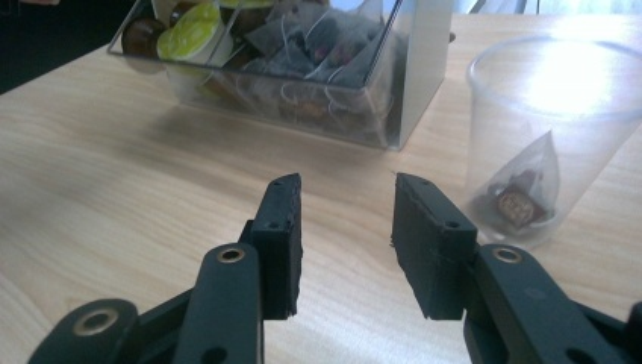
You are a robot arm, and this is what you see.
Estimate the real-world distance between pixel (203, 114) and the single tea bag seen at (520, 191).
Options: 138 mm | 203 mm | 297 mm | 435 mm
297 mm
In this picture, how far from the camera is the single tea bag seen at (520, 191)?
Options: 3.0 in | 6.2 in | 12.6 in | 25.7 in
6.2 in
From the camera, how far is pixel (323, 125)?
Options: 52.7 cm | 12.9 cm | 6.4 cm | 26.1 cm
26.1 cm
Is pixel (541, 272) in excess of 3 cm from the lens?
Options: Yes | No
Yes
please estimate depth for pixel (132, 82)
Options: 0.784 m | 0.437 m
0.437 m
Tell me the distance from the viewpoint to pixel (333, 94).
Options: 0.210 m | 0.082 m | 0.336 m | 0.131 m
0.210 m
